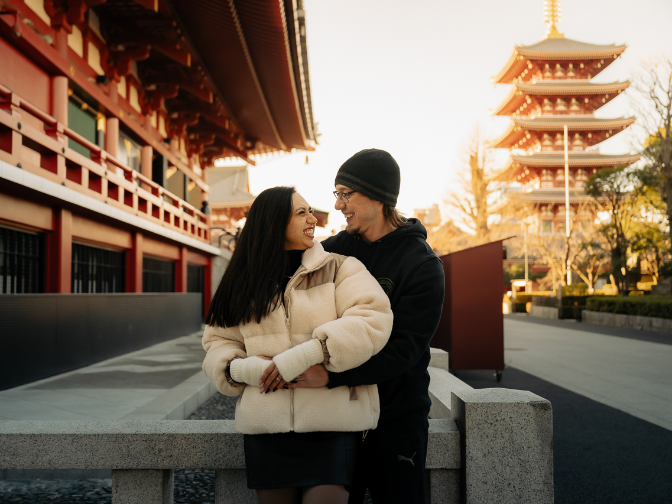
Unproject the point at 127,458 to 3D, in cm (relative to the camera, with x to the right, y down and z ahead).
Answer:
(-83, 82, 208)

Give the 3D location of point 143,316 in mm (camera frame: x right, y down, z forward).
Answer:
(-3577, 1196, 9729)

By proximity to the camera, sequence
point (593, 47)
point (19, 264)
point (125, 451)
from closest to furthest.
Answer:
point (125, 451) → point (19, 264) → point (593, 47)

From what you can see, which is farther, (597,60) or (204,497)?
(597,60)

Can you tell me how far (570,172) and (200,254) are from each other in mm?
28018

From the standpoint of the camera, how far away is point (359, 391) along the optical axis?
1700mm

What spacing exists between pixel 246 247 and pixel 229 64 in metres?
9.61

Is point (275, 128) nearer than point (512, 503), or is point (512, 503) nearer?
point (512, 503)

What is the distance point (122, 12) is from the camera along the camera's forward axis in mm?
8845

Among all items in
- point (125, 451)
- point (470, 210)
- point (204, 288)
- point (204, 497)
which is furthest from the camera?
point (470, 210)

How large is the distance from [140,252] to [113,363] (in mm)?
3851

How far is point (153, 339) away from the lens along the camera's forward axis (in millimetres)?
10330

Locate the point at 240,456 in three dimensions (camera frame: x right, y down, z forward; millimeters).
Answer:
(-378, 811, 2088)

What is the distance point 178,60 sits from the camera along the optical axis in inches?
367

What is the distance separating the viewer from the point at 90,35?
29.5 feet

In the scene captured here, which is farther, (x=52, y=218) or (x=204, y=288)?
(x=204, y=288)

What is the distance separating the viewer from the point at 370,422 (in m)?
1.70

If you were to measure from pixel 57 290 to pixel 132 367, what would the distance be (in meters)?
1.52

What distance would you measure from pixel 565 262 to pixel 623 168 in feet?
19.2

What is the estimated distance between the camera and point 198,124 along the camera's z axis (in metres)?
15.4

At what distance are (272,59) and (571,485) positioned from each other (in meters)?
9.06

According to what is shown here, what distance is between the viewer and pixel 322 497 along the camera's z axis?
1.60 meters

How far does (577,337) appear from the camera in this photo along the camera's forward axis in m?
14.5
